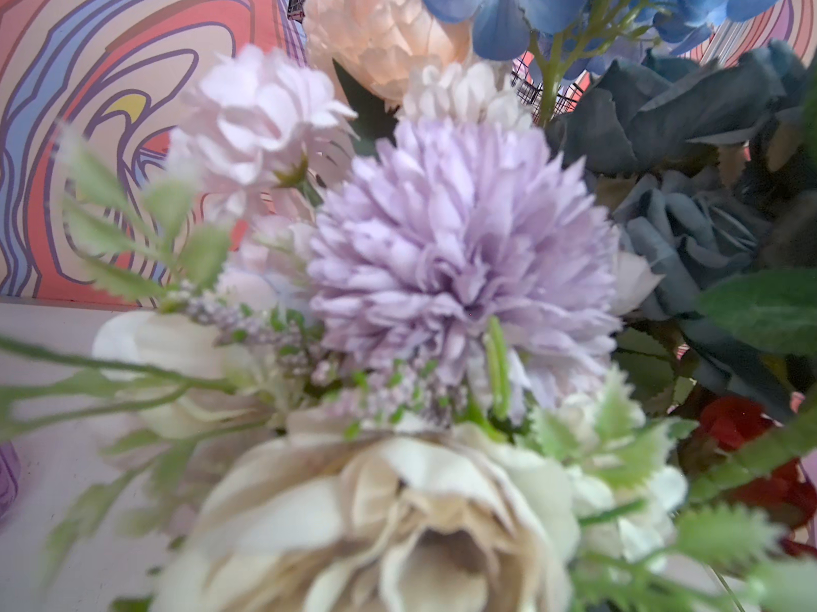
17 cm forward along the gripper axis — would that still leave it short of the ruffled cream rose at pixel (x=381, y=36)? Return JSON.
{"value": false}

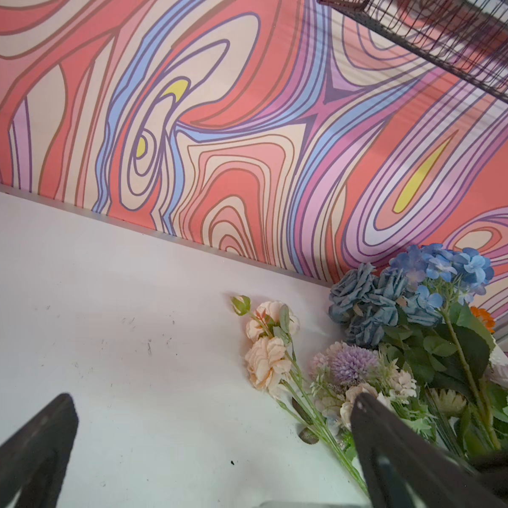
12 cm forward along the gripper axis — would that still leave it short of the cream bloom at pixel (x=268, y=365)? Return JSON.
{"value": true}

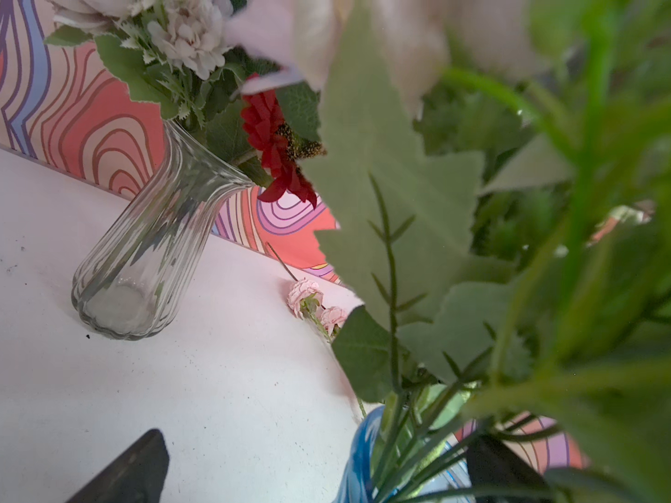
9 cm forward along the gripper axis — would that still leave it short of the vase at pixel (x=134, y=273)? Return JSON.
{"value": true}

